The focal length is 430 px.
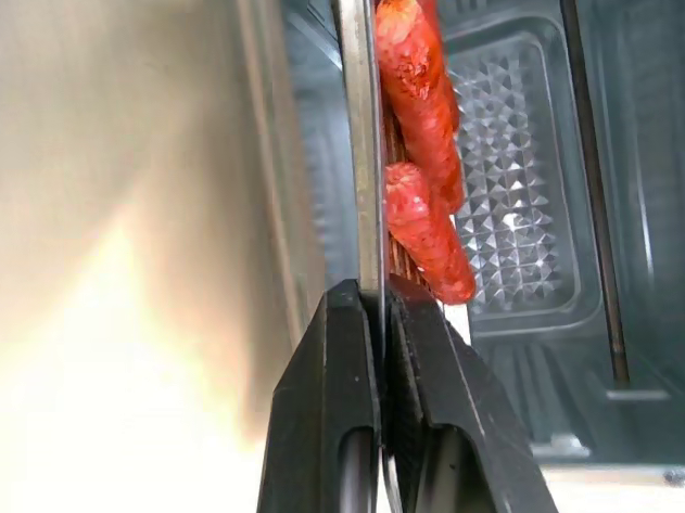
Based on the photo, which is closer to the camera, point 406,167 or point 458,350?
point 458,350

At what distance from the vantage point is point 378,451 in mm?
61

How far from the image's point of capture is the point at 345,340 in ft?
0.223

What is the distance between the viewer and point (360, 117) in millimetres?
69

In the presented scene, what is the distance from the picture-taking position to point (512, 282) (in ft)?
1.152

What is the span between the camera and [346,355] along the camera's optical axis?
0.216 ft

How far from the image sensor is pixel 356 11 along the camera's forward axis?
0.068 metres

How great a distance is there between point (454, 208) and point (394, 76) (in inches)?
2.27

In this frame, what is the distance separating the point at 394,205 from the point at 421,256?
0.026 metres

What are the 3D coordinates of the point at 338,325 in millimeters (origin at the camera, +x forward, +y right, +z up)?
(71, -1, -11)

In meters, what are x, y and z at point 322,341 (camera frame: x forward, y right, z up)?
(0.069, -0.003, -0.014)

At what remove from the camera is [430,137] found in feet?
0.372

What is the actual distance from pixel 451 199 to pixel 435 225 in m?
0.028

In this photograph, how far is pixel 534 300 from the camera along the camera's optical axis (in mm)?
336

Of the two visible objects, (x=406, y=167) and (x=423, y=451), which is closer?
(x=423, y=451)

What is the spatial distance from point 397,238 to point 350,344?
0.050 m

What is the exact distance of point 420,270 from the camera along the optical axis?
0.426 feet

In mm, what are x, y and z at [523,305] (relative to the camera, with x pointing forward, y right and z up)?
(339, 143, -39)

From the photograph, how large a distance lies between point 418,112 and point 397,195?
0.023 m

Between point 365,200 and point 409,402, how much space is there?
0.033m
